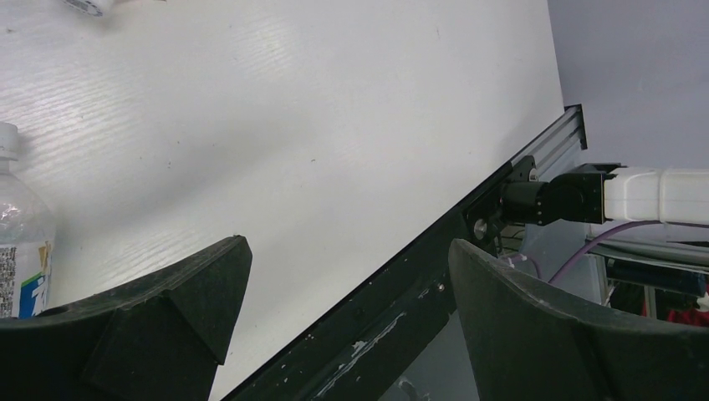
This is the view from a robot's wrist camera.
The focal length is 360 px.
Please tell me the depth of the bottle at column 28, row 225 as seen from the camera. (Unit: inches) Reply in plain English. Approximately 7.3 inches.
Given the gripper's current pointing direction, how far ahead of the fingertips is the white cap at column 8, row 129? (Unit: inches) Reply in plain English. About 2.6 inches.
what's the forward distance to the barcode at column 6, row 251 from the fingertips along the approach axis
(Unit: inches) Reply in plain English. Approx. 0.4 inches.
Looking at the image, how far left or right of the fingertips is the barcode at column 6, row 251? (Unit: inches) Reply in plain English. From here, 6.6 inches to the left.
Is the bottle at column 28, row 225 leftward or rightward of the gripper? Reply in plain English. For the bottle at column 28, row 225, it's left.
From the jaws, how far left or right is the white cap at column 8, row 129? (Unit: inches) Reply in plain English. Probably 7.1 inches to the left.
